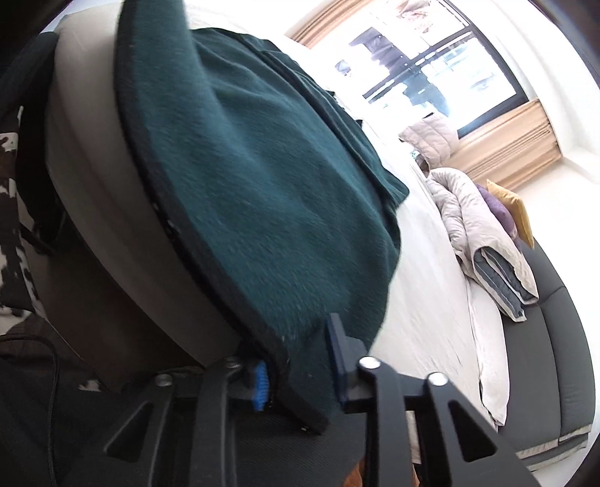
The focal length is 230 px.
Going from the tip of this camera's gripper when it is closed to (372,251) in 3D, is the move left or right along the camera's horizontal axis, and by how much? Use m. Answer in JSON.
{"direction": "right", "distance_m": 0.067}

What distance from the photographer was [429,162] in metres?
1.92

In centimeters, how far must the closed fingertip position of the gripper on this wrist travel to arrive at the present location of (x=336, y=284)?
4.3

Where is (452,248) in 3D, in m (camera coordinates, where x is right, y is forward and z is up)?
(0.715, 0.915, 0.055)

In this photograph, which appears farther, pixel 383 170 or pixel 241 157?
pixel 383 170

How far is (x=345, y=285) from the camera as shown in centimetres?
16.7

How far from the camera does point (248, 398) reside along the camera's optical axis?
61 mm

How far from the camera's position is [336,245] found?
0.18 metres

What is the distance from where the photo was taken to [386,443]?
40mm

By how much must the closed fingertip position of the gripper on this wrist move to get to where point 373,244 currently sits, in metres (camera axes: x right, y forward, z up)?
(0.071, 0.090, 0.052)

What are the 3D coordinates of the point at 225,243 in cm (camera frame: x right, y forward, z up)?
(-3.3, 9.8, 0.7)

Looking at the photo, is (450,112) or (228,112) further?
(450,112)

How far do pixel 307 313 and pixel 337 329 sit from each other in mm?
26

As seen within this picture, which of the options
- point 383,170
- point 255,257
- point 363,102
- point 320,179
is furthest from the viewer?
point 363,102

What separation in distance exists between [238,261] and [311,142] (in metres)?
0.18

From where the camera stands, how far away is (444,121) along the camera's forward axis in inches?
65.48

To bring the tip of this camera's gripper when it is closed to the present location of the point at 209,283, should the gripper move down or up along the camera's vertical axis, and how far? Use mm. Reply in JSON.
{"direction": "up", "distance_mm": 29}

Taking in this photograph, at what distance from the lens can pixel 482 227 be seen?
82.3cm

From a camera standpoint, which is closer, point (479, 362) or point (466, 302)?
point (479, 362)

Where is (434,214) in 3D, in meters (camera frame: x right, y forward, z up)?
(0.577, 0.861, 0.196)

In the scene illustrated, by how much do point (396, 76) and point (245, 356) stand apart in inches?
115.89

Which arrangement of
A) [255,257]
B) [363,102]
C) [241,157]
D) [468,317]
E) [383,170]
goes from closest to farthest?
1. [255,257]
2. [241,157]
3. [383,170]
4. [468,317]
5. [363,102]

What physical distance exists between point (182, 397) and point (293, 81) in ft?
1.41

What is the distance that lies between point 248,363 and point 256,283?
3.9cm

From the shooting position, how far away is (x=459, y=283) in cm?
74.4

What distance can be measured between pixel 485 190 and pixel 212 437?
169.5 centimetres

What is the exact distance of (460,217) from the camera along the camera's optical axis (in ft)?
3.35
